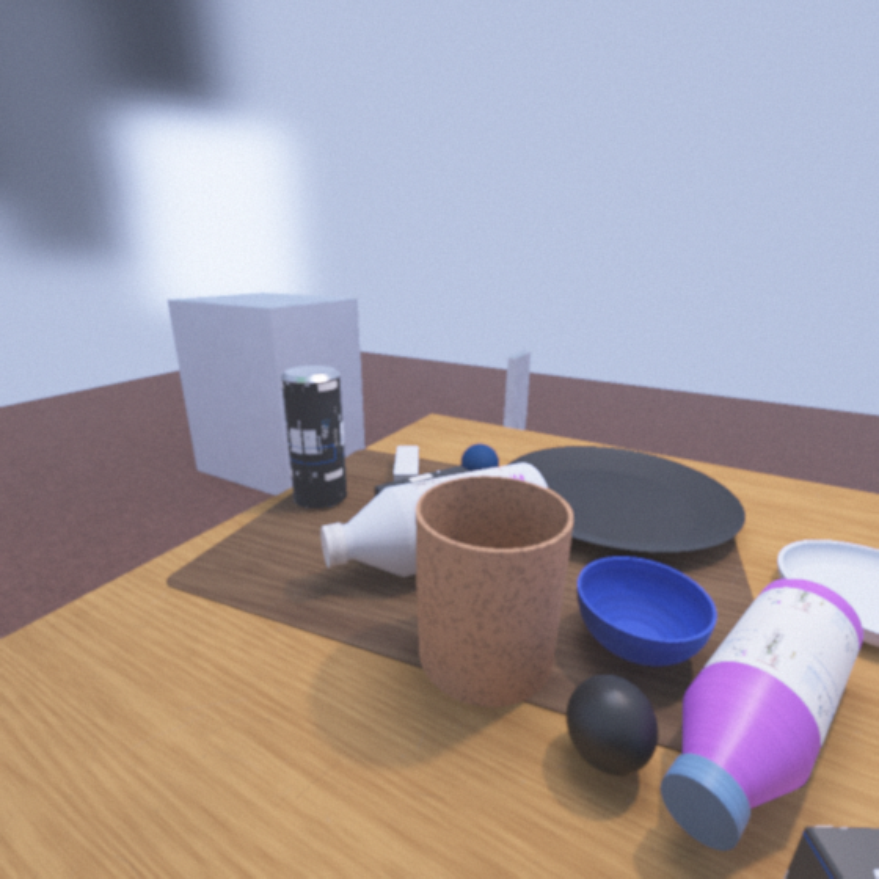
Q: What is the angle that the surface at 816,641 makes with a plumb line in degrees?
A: 66
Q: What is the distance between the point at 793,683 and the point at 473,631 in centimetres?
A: 15.0
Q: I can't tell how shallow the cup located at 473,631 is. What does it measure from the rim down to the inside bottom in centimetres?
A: 10.0
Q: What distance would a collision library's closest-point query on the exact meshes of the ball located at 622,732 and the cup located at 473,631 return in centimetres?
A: 2.4
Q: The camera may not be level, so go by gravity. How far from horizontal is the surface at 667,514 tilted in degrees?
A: 0
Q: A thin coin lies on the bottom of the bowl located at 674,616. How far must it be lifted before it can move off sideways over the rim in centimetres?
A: 3.6
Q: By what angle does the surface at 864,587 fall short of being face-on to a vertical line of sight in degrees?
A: 0
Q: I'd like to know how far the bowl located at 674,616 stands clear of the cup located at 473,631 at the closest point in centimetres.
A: 1.5
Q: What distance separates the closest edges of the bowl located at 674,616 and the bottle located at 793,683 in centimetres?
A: 0.7
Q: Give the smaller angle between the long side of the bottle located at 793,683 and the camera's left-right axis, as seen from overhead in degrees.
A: 42
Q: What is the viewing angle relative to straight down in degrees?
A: 69
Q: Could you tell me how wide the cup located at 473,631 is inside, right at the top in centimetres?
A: 8.3
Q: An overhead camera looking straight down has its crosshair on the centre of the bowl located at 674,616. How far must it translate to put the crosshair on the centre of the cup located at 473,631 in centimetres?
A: 9.8
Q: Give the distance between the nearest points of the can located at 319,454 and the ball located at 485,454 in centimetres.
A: 12.4
